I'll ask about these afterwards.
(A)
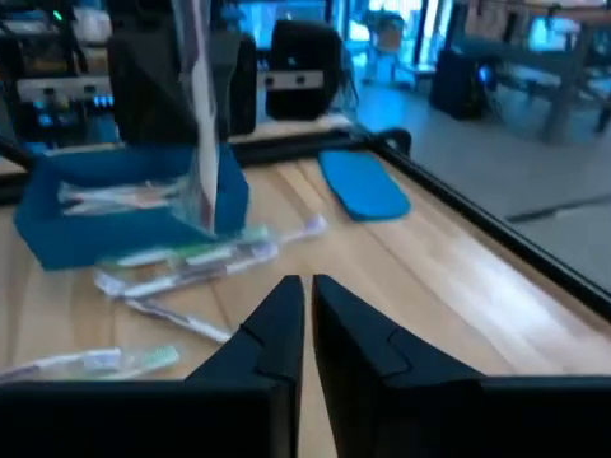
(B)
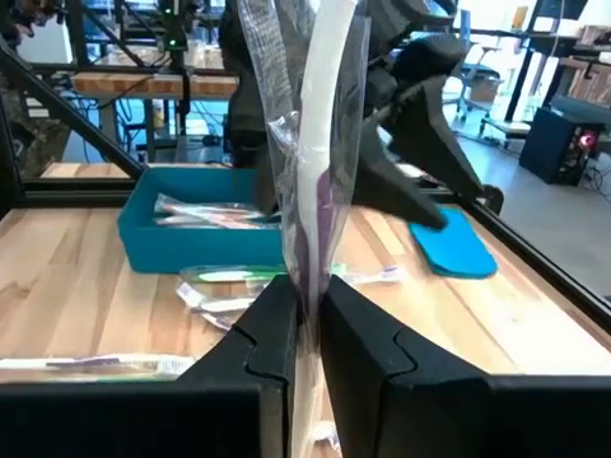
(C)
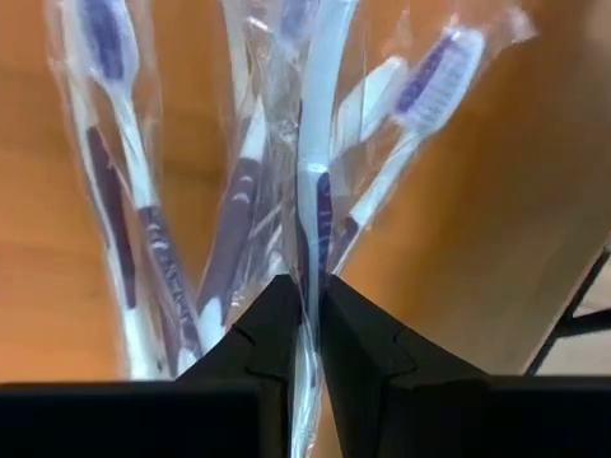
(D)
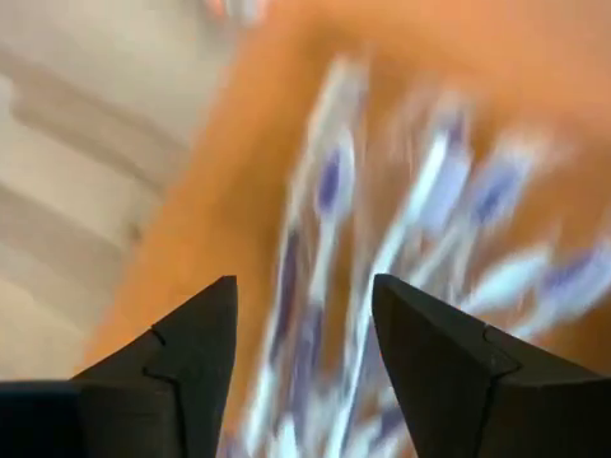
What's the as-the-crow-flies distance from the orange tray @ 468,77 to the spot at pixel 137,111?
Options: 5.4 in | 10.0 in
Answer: 5.4 in
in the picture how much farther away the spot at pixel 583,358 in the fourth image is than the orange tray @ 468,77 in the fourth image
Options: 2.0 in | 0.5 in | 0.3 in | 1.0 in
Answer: 1.0 in
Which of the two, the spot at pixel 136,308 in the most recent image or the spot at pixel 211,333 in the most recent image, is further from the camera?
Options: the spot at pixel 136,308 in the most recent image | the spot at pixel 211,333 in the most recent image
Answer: the spot at pixel 136,308 in the most recent image
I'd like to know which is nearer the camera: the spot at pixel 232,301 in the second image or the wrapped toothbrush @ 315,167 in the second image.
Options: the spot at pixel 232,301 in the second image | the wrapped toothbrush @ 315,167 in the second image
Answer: the wrapped toothbrush @ 315,167 in the second image
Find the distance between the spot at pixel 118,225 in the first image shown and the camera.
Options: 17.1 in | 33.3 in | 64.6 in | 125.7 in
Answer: 17.1 in
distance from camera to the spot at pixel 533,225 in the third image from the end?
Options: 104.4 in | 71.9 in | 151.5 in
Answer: 104.4 in
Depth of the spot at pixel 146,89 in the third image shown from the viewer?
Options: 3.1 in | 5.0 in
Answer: 5.0 in
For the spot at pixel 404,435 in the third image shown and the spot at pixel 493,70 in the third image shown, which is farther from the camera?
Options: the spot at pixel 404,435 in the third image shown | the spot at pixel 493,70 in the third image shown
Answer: the spot at pixel 493,70 in the third image shown
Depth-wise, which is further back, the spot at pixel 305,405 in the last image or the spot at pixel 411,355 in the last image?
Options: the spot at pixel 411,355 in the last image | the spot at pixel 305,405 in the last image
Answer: the spot at pixel 305,405 in the last image
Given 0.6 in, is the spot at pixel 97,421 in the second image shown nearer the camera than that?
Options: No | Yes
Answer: No
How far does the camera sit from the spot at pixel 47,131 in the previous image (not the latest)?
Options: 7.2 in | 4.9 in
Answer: 4.9 in
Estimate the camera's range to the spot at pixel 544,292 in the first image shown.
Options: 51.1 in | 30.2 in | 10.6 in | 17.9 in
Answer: 17.9 in
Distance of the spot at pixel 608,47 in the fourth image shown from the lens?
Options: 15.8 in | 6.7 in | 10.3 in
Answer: 6.7 in
